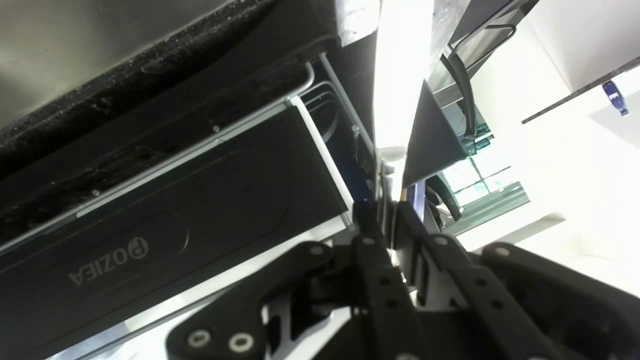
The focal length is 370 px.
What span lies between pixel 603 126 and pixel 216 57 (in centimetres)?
399.6

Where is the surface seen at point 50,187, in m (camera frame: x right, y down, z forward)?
(-0.194, 0.004, 0.264)

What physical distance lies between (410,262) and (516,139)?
509.8cm

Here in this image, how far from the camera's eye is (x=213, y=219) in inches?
9.96

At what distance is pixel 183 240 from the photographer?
0.255m

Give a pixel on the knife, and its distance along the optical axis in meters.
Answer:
[402,80], 0.132 meters

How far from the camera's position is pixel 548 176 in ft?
14.142

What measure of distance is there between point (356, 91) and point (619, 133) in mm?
3863

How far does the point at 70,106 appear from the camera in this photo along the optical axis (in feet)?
0.877

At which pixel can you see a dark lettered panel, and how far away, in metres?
[200, 200], 0.256 metres

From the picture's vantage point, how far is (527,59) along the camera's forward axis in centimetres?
388.7

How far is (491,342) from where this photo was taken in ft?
0.258

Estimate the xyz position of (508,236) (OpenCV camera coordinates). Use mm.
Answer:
(2448, 713, 4779)

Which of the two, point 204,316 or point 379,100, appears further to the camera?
point 379,100

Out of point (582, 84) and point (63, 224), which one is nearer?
point (63, 224)

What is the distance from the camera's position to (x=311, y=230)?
0.802 ft

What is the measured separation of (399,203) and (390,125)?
40 millimetres

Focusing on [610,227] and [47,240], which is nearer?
[47,240]

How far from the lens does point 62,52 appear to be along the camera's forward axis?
272 millimetres
